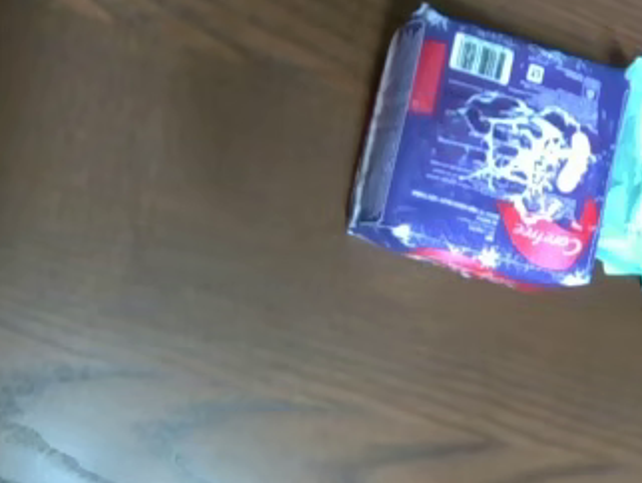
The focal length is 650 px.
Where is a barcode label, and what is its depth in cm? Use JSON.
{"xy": [481, 56], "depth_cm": 32.8}
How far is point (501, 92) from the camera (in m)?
0.330
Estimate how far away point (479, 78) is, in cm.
32.8
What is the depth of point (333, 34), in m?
0.371
